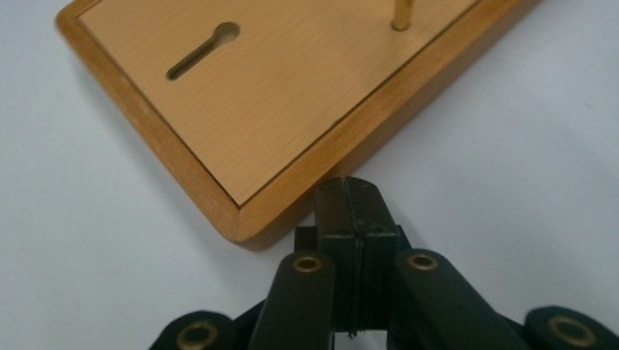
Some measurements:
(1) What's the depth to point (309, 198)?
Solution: About 3.5 in.
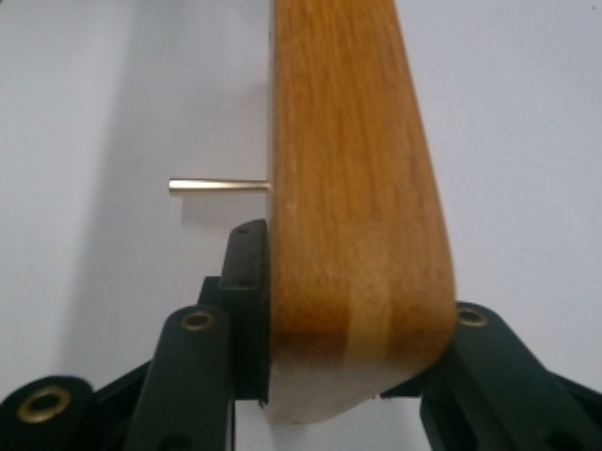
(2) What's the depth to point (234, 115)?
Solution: About 8.1 in.
